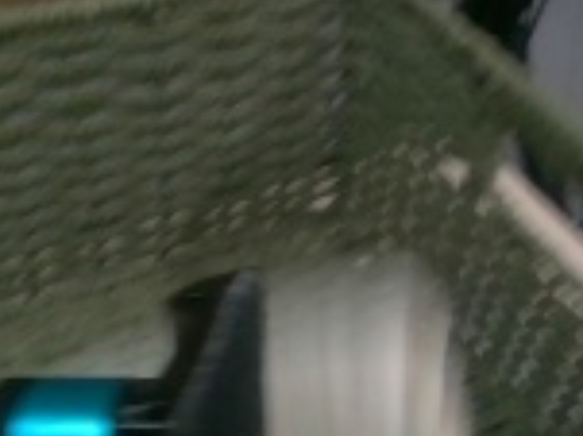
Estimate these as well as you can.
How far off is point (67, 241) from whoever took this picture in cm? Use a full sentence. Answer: Point (67, 241) lies at roughly 32.1 cm from the camera.
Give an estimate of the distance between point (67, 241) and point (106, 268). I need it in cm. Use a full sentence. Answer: The Euclidean distance from point (67, 241) to point (106, 268) measures 2.2 cm.
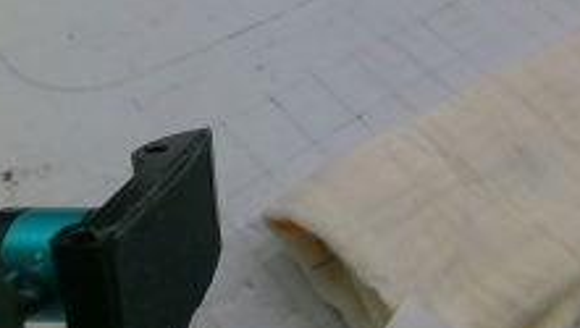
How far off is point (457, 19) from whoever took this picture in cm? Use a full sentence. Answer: Point (457, 19) lies at roughly 23.6 cm from the camera.
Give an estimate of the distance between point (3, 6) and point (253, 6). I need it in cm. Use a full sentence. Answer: The Euclidean distance from point (3, 6) to point (253, 6) measures 8.8 cm.
